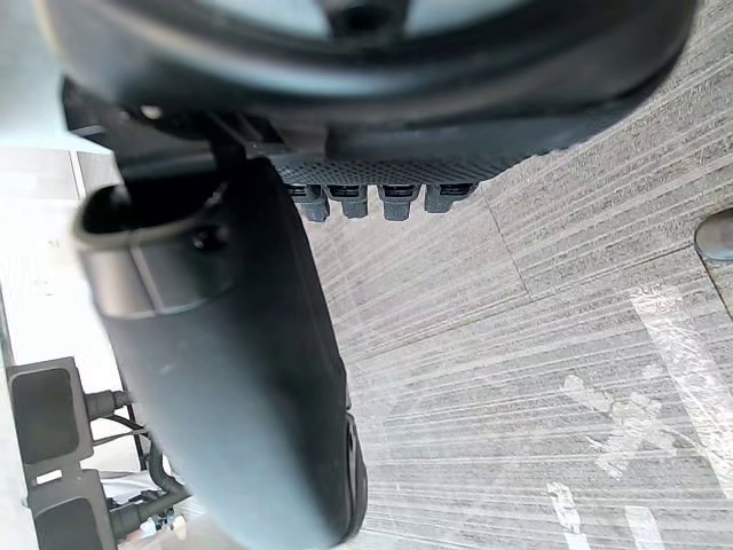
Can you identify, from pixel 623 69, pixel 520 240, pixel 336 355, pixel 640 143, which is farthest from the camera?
pixel 520 240

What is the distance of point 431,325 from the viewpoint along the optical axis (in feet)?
2.499

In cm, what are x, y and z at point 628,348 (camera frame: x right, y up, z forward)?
(39.1, -10.2, 52.7)

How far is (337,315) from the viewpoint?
976 mm

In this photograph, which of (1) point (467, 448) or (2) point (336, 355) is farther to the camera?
(1) point (467, 448)

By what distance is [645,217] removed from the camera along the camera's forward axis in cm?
48.6

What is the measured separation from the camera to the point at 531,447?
650mm

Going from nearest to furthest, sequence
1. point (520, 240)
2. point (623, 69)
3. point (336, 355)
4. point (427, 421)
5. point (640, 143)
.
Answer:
1. point (623, 69)
2. point (336, 355)
3. point (640, 143)
4. point (520, 240)
5. point (427, 421)

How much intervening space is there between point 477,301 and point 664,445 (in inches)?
13.85

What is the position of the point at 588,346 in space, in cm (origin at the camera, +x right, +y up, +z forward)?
(35.3, -10.5, 56.4)

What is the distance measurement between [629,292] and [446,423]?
0.452 metres

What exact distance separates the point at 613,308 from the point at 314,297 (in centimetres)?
60.2

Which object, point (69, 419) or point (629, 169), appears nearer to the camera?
point (629, 169)

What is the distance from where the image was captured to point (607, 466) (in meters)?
0.569

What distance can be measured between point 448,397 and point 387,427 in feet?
0.748

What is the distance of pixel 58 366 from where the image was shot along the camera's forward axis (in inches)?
34.41

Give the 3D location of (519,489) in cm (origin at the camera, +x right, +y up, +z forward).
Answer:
(28.8, -40.6, 67.7)

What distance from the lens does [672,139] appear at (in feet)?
1.483

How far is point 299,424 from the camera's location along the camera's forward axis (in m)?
0.063

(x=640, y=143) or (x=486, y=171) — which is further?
(x=640, y=143)

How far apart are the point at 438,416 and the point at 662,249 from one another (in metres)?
0.531

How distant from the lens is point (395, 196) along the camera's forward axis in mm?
123

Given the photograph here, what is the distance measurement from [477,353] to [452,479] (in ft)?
1.025
